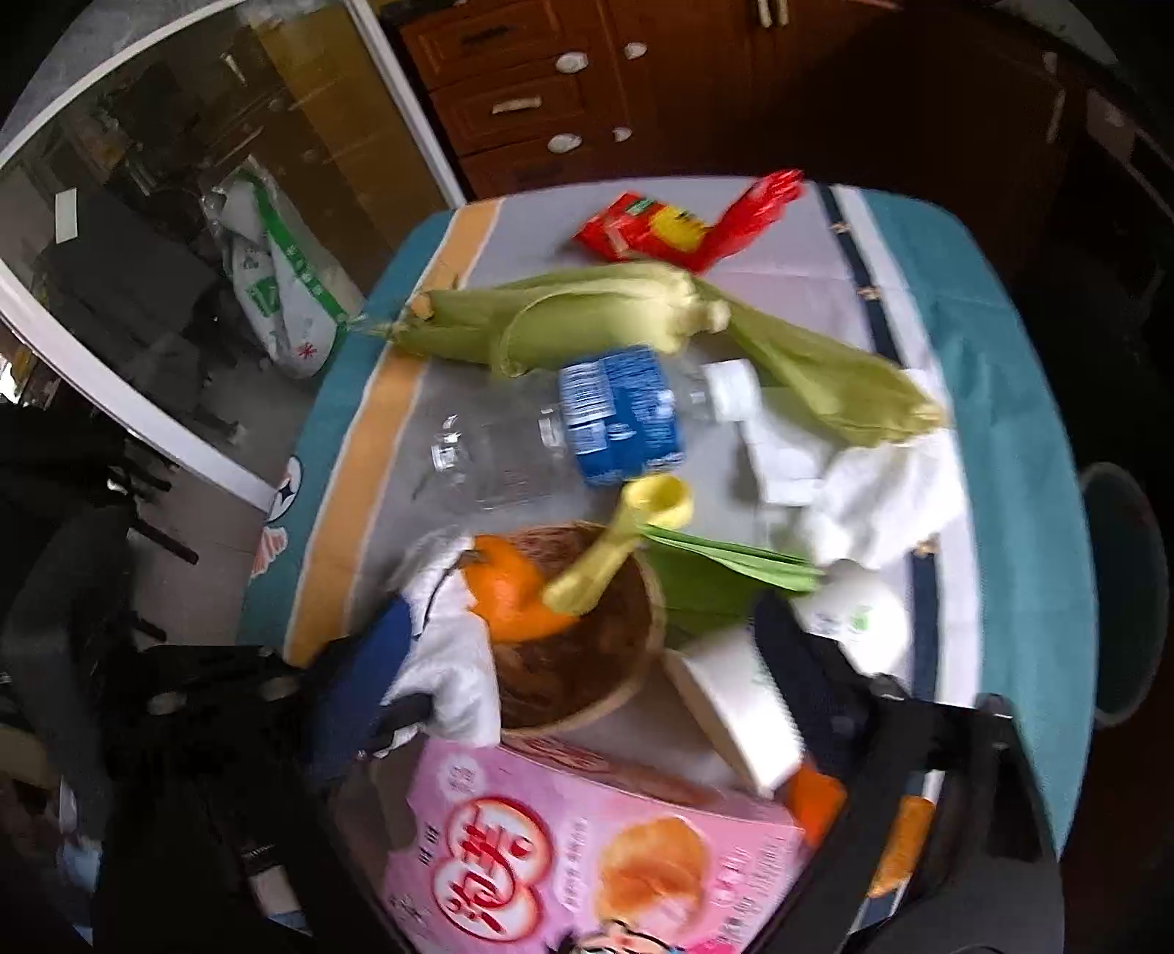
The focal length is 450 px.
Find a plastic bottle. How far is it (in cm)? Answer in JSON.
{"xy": [617, 415], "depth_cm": 18.7}
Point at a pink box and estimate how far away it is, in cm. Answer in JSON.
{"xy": [544, 846], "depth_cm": 12.5}
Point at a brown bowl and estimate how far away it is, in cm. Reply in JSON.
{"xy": [556, 684], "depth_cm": 18.5}
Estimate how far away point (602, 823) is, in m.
0.126
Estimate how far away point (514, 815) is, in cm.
13.3
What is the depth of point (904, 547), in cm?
17.3
